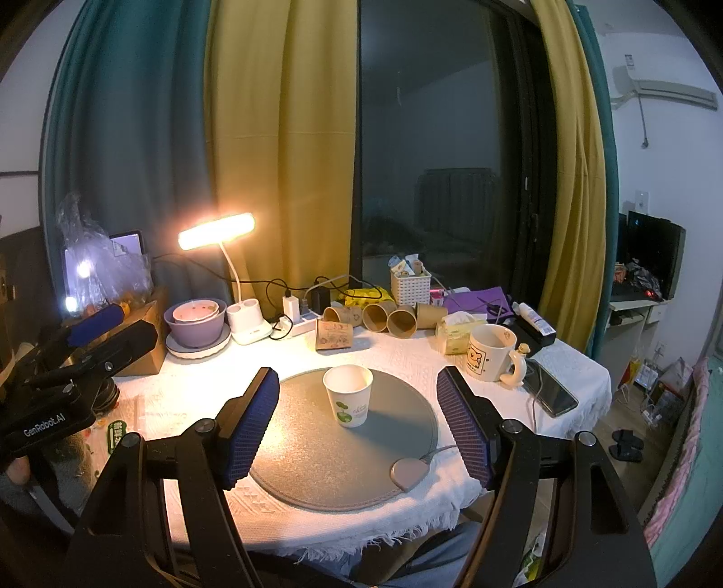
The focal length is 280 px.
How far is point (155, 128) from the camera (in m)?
0.463
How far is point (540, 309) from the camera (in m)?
1.081
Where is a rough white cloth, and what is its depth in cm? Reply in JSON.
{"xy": [186, 392], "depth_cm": 44.5}
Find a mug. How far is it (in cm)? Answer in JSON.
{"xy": [490, 352], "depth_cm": 46.2}
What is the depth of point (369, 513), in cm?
26.2
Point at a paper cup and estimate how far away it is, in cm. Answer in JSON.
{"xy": [402, 321], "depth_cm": 68.8}
